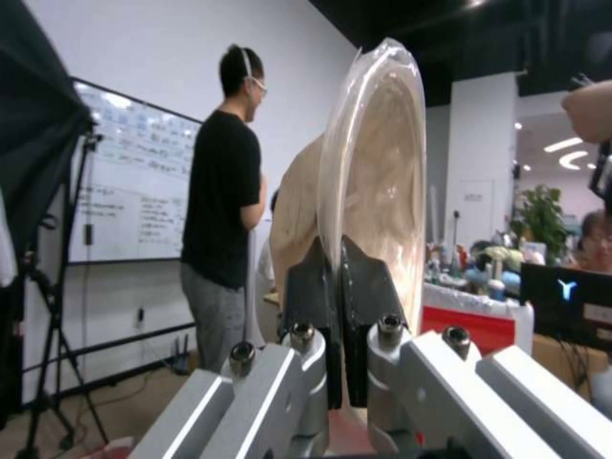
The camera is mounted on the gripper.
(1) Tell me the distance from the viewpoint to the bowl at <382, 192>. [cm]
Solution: 20.3 cm.
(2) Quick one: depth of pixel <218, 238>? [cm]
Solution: 143.7 cm.
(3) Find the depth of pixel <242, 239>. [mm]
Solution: 1490 mm.
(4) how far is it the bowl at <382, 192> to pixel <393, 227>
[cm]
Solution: 2.0 cm.
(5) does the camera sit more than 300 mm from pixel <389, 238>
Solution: No.
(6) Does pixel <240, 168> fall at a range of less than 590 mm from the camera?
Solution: No.
